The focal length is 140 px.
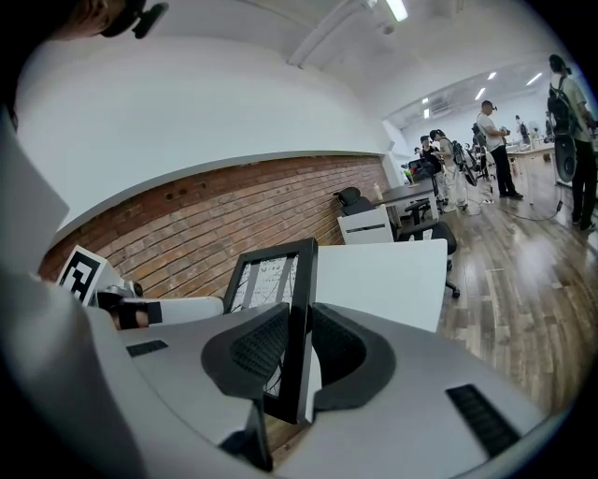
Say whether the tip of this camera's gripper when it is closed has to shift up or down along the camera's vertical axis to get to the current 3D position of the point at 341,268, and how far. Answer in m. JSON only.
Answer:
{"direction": "down", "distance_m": 0.077}

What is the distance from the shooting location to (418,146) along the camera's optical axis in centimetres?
243.0

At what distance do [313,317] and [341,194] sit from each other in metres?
1.173

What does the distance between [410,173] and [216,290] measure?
7.763ft

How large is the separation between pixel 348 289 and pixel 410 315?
19.7cm

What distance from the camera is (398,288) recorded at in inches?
12.05

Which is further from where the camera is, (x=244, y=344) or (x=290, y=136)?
(x=290, y=136)

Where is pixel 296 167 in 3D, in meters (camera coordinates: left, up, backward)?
(0.029, 0.553, -1.099)

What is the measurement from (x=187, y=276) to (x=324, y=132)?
61.63 inches

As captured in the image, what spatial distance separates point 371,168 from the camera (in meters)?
2.018

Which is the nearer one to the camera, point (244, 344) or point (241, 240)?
point (244, 344)

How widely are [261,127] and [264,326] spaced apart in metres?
1.078

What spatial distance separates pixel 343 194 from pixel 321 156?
0.493 meters

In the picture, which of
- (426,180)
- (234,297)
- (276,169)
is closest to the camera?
(234,297)

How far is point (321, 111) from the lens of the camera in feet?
4.029

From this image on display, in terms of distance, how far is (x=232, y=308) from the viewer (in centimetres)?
13.8

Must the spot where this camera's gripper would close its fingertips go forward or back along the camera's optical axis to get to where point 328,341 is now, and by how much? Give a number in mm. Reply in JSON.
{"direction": "back", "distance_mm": 23}

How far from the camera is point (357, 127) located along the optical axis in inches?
65.86

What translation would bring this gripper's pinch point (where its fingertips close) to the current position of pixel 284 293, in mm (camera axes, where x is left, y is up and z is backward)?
(8, -1, -19)

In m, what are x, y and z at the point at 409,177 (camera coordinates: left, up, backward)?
(-1.509, 0.798, -1.587)

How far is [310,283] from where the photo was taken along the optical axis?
121 mm

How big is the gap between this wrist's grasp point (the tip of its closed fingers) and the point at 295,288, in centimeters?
1.8

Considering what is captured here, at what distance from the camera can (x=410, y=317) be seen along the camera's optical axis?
218 millimetres

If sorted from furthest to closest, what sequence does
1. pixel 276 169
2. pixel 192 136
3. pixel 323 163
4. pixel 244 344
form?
1. pixel 323 163
2. pixel 276 169
3. pixel 192 136
4. pixel 244 344

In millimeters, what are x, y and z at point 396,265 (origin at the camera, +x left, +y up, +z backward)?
(-305, -95, -394)

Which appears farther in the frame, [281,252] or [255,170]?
[255,170]

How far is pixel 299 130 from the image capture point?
992mm
